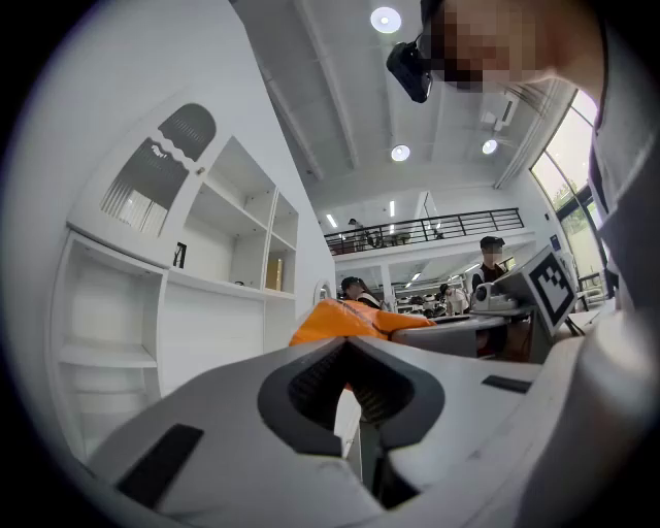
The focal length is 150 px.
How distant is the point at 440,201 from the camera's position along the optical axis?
394.3 centimetres

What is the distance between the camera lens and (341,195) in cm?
456.7

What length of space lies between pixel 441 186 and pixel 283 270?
490.9 centimetres

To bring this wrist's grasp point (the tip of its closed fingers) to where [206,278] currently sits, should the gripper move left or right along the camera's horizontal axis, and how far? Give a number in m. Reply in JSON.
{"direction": "left", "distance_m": 0.421}

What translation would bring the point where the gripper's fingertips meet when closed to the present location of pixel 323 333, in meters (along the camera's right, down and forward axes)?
(-0.017, 0.005, 0.010)

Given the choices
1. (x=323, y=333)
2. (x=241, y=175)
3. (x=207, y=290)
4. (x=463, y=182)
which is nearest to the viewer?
(x=323, y=333)

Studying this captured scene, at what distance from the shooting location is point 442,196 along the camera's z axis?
3932mm

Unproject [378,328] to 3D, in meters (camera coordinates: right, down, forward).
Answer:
(0.039, 0.060, 0.130)

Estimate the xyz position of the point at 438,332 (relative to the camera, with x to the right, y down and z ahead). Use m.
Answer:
(0.085, 0.058, 0.107)

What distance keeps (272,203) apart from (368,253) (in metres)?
3.601

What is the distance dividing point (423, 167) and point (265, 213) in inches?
202.25

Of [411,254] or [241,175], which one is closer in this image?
[241,175]

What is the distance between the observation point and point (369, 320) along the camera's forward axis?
0.132 meters

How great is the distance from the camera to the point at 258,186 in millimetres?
810

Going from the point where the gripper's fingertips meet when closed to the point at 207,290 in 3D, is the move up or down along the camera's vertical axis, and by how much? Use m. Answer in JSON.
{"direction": "down", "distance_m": 0.076}

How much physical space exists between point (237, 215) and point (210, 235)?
0.672 feet

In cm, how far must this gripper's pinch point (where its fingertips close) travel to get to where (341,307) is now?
2.8

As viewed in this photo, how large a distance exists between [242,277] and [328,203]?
4418 mm

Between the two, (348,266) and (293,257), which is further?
(348,266)

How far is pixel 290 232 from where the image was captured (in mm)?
1047

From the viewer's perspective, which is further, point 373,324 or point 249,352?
point 249,352

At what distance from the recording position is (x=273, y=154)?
127.1cm

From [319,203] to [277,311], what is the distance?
4.412m

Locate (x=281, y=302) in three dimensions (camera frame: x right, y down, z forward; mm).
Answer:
(-335, 255, 918)

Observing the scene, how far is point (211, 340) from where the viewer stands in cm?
55.3

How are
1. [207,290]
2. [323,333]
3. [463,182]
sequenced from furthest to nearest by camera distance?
[463,182] > [207,290] > [323,333]

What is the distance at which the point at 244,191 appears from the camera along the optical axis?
822 mm
